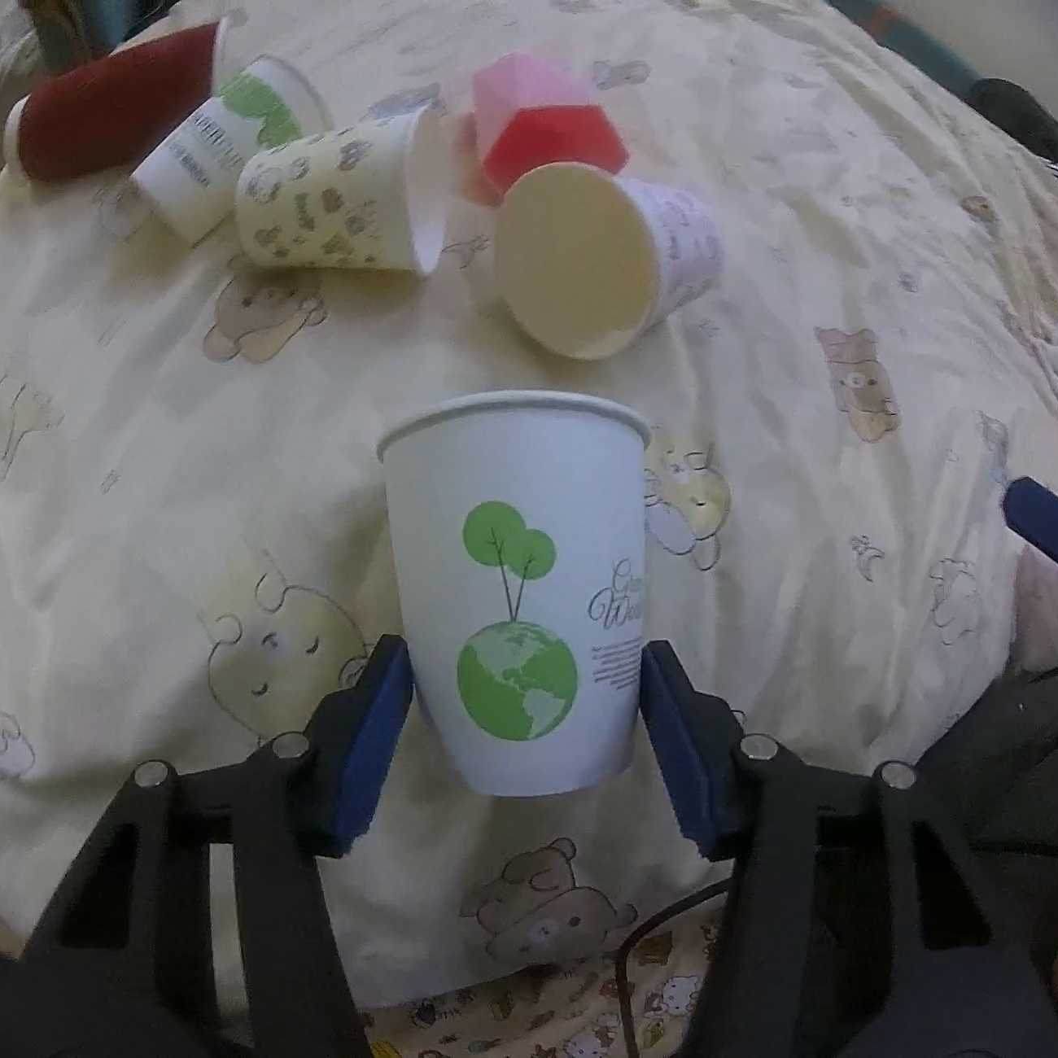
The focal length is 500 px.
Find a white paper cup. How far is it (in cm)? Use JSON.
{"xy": [521, 595], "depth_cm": 9.3}
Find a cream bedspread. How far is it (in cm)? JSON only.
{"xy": [114, 489], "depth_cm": 13.0}
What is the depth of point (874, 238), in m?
0.249
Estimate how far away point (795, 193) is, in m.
0.248
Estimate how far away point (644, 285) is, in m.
0.135
